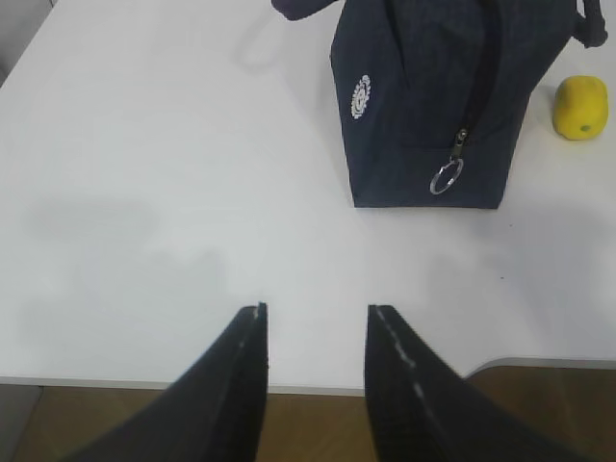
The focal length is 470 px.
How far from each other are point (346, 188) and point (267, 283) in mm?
122

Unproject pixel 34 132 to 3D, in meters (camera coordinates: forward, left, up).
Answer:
(0.522, 0.299, 0.090)

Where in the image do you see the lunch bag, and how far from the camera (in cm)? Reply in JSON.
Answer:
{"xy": [433, 91], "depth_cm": 33.1}

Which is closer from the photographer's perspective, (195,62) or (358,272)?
(358,272)

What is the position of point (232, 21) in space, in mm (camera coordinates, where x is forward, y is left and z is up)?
(615, 98, 250)

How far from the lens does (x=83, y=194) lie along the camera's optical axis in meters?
0.47

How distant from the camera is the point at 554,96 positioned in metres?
0.50

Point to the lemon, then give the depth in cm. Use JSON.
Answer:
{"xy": [579, 107], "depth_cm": 44.8}

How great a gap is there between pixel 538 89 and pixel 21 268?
539 mm

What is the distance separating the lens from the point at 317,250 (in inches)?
16.45

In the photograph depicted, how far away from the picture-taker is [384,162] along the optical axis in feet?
1.26

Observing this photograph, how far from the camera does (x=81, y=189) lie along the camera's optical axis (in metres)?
0.47

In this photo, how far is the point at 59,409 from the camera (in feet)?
1.19

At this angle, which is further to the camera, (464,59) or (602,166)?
(602,166)

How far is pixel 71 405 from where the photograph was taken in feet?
1.19

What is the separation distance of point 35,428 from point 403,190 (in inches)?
13.51

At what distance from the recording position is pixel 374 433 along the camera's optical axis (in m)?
0.11

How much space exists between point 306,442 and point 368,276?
13.6 cm
